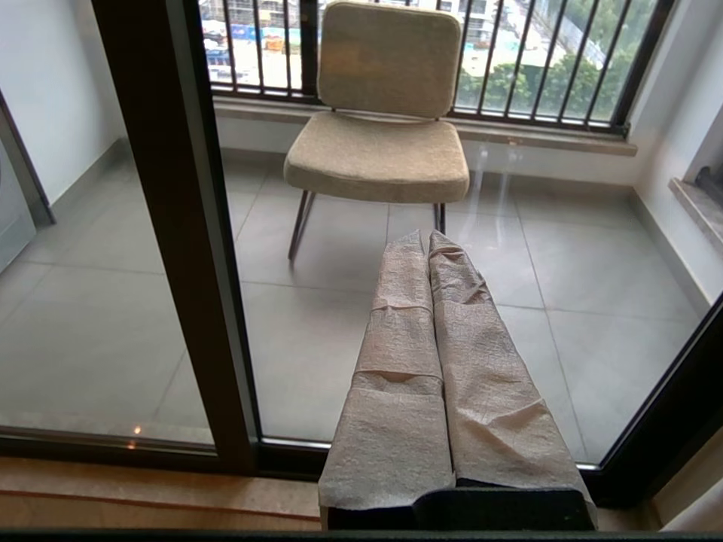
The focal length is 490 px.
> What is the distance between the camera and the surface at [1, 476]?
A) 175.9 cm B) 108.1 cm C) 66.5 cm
B
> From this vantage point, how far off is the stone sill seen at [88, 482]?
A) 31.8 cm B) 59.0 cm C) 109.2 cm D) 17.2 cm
C
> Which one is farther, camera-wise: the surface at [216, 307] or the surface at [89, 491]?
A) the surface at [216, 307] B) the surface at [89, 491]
B
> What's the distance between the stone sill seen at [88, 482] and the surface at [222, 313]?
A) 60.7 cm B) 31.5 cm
A
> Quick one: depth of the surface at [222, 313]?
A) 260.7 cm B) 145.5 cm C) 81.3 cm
C
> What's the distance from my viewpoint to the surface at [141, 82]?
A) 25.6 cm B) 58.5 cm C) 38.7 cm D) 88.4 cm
B
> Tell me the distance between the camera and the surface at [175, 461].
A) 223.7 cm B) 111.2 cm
B
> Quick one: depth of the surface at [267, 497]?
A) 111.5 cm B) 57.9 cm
A
